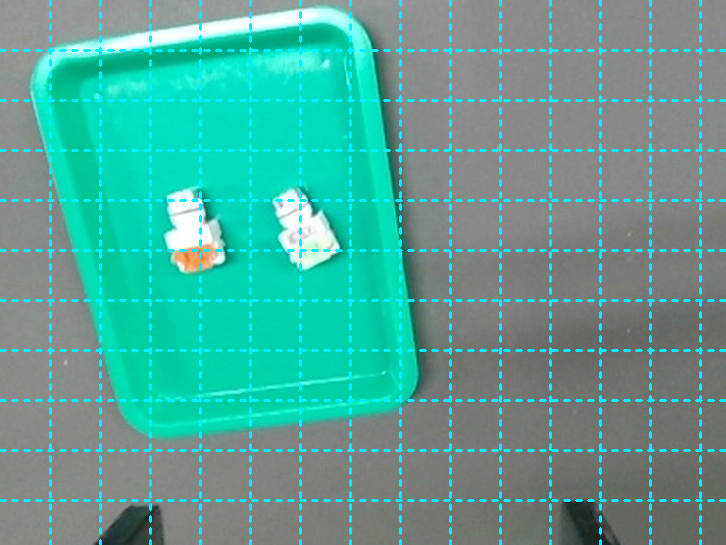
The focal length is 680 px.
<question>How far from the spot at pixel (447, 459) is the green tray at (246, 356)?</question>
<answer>0.208 metres</answer>
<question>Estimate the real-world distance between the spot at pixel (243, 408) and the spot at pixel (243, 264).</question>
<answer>0.128 metres</answer>
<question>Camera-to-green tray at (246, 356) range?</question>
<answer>0.614 metres</answer>
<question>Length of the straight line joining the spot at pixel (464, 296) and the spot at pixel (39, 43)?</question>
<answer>0.399 metres</answer>
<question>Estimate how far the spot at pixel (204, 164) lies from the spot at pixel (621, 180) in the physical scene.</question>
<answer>0.343 metres</answer>
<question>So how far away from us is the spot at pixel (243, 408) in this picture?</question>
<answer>0.607 metres</answer>
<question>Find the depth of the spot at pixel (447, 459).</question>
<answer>0.629 metres</answer>
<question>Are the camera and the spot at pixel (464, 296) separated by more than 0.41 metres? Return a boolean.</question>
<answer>true</answer>
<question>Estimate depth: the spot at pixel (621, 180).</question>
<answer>0.550 metres</answer>
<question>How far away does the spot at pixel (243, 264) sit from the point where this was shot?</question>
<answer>0.592 metres</answer>
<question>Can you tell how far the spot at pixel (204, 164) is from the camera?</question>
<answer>0.572 metres</answer>
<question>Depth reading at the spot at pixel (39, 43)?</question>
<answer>0.556 metres</answer>
